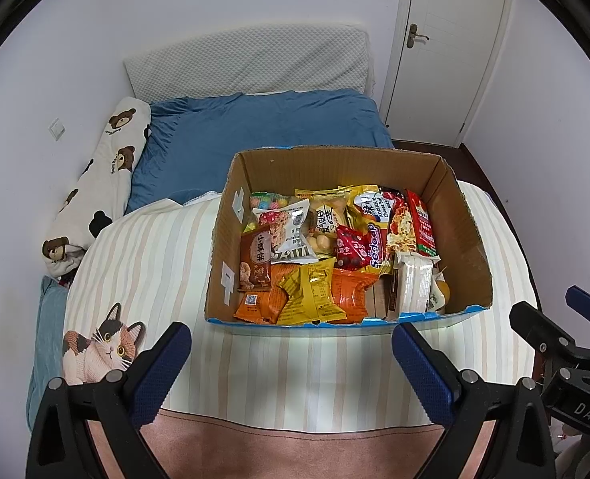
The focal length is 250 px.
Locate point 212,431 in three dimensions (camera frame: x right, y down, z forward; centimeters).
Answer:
(-11.0, 25.9, 24.5)

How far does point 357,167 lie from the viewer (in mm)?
359

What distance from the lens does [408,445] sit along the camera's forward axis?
0.725 feet

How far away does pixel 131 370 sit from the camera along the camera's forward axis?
0.205ft

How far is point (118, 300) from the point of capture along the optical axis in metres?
0.31

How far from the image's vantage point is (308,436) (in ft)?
0.79

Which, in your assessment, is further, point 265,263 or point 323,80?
point 323,80

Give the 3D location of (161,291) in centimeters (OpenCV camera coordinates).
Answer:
(-20.1, 7.6, 32.6)

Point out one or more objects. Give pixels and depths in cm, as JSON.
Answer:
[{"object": "bear-print pillow", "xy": [100, 184], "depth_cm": 78.4}, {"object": "blue bed sheet", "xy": [256, 128], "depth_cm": 107.2}, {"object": "white pillow", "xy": [248, 64], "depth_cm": 113.8}, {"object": "striped blanket", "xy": [160, 268], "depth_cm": 34.2}, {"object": "open cardboard box", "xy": [464, 236], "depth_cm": 28.4}, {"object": "yellow packet", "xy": [312, 292], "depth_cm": 26.7}]

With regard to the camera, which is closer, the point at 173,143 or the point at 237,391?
the point at 237,391

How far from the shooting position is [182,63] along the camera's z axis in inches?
41.36

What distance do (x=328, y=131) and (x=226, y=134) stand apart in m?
0.47

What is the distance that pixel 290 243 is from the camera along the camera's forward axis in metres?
0.32

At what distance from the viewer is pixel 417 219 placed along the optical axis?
34.7 cm

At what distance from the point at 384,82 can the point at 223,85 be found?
102.5 cm

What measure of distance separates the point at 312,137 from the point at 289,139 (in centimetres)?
9.6

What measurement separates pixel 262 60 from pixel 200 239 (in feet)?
4.19

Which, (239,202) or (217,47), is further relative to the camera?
(217,47)
